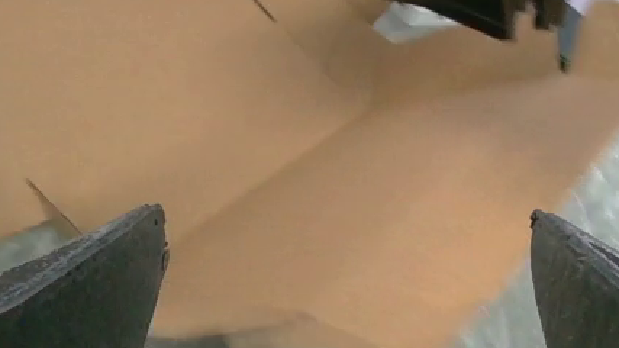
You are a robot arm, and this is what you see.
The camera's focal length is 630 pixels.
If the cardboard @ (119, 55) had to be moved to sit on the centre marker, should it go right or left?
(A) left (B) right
B
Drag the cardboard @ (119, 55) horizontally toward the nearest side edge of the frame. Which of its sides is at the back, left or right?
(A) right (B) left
A
